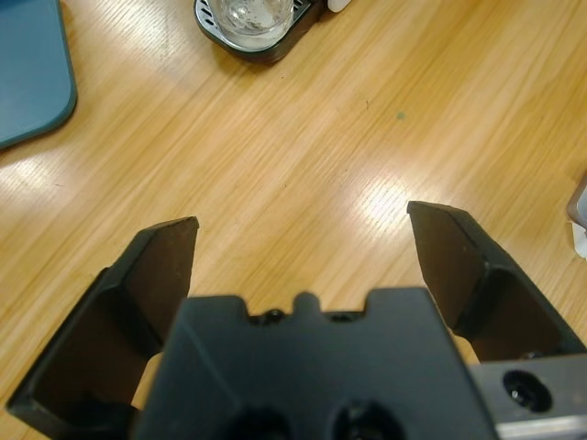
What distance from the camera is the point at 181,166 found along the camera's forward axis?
235 mm

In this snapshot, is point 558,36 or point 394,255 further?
point 558,36

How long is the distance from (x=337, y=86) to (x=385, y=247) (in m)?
0.152

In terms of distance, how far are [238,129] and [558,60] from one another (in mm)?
319

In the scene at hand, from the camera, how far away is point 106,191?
0.757ft

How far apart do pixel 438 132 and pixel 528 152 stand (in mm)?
85

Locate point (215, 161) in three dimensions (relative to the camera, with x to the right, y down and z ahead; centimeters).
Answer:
(-7.3, -6.6, 23.6)

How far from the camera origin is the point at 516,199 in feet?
0.784

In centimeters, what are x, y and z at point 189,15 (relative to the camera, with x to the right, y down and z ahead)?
(-10.3, -20.9, 25.2)

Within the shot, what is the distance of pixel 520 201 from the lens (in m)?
0.239

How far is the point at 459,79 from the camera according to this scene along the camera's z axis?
0.824ft

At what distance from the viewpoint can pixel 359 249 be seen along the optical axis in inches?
9.09

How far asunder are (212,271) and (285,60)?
0.658 feet

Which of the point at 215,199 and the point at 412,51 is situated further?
the point at 412,51

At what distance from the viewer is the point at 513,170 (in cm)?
24.2

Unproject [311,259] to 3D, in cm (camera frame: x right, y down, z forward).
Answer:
(1.0, 1.9, 22.9)

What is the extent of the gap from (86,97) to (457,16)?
35.6 centimetres

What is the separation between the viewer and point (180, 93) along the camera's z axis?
9.54 inches

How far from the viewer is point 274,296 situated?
225 millimetres

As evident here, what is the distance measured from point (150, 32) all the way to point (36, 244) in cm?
21.4

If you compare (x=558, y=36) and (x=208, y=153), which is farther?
(x=558, y=36)
